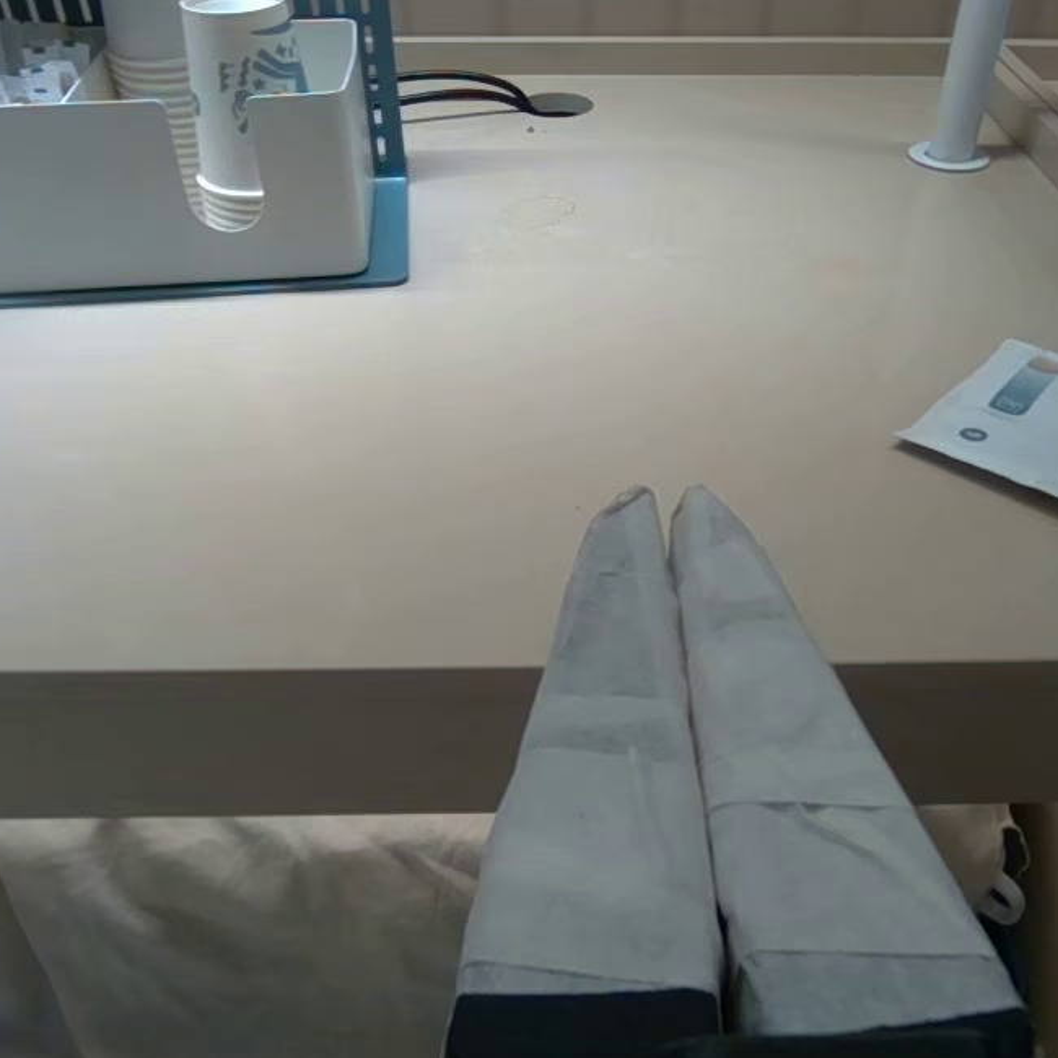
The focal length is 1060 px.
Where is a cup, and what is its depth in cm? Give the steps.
Position in the image: (236, 36)
Endpoints: (195, 93), (306, 80)
Size in pixels = sqrt((306 - 195)^2 + (93 - 80)^2) = 112 px
True size: about 5.6 cm
Depth = focal length * true size / size in pixels = 1060 * 5.6 / 112 = 53.0 cm
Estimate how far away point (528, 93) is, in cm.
83.4
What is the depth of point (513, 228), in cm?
65.6
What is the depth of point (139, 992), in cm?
72.5
